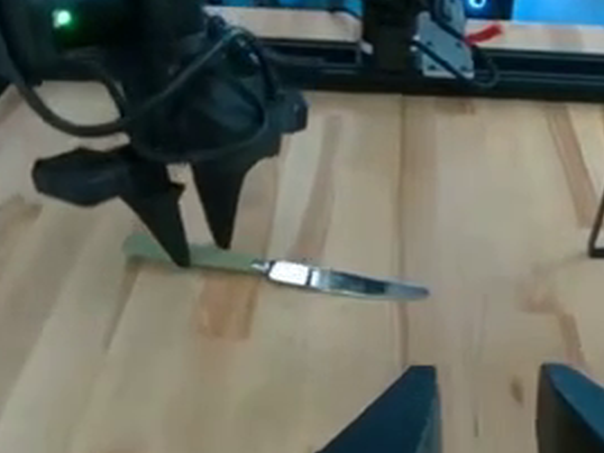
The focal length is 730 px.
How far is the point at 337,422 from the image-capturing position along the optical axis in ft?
1.407

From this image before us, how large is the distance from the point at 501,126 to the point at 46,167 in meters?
0.406

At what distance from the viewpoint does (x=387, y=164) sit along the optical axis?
0.633m

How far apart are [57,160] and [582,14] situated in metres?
2.549

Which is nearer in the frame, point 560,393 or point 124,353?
point 560,393

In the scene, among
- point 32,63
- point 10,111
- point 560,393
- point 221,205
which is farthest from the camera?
point 10,111

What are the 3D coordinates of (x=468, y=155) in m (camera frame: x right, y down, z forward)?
(0.149, -0.063, 0.641)

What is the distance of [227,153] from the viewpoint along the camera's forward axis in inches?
18.27

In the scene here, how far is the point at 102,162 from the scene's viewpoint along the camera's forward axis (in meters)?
0.452

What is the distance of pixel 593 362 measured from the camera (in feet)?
1.474

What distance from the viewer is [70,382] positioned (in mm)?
466

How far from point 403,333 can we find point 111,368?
0.605 ft

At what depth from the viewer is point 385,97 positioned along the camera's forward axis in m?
0.722

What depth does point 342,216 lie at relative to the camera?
579mm

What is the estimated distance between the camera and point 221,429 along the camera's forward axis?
1.415 feet

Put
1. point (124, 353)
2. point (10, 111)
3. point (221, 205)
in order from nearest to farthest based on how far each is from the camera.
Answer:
1. point (124, 353)
2. point (221, 205)
3. point (10, 111)

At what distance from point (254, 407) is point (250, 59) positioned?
0.215 meters

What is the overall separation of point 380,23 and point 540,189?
0.744ft

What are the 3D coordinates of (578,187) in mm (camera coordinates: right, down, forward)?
(236, -35, 599)

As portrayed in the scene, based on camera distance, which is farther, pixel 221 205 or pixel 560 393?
pixel 221 205

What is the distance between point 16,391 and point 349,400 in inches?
7.79

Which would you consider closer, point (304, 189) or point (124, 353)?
point (124, 353)

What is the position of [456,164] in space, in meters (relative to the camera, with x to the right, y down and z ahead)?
(0.136, -0.054, 0.629)
